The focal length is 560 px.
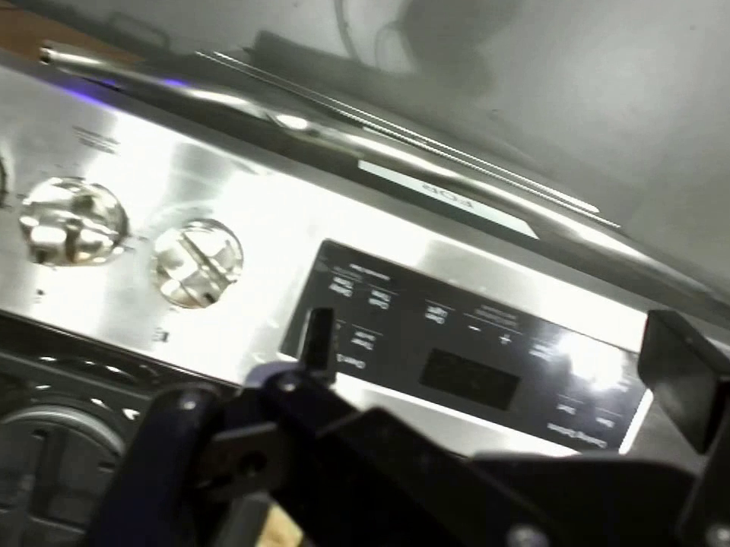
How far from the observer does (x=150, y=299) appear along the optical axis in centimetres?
33.9

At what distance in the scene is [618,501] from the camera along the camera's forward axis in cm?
8.5

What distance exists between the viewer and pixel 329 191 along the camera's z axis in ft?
1.10

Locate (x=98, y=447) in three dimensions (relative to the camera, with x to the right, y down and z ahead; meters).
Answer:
(-0.168, 0.111, 0.361)

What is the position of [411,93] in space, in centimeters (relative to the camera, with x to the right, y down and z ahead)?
(3.6, -14.2, 43.7)

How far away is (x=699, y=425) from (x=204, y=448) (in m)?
0.11

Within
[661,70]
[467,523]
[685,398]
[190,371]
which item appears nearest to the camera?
[467,523]

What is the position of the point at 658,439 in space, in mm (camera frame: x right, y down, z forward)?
(208, 118, 387)

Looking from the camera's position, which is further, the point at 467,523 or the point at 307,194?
the point at 307,194

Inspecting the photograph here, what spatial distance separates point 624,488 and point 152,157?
0.30 metres

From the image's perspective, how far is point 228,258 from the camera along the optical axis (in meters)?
0.32

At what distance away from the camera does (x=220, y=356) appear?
35.3cm

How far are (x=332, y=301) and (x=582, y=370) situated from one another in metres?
0.18

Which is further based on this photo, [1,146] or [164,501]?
[1,146]

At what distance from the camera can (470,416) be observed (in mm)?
375

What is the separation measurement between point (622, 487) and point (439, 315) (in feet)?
0.89

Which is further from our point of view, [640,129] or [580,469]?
[640,129]

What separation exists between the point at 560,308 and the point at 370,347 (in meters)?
0.13

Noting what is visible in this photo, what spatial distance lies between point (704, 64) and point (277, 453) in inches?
18.33

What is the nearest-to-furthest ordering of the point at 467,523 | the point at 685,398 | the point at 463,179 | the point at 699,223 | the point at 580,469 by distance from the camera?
the point at 467,523 < the point at 580,469 < the point at 685,398 < the point at 463,179 < the point at 699,223

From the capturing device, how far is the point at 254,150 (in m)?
0.34

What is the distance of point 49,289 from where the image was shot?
33.1cm

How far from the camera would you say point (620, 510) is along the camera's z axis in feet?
0.27
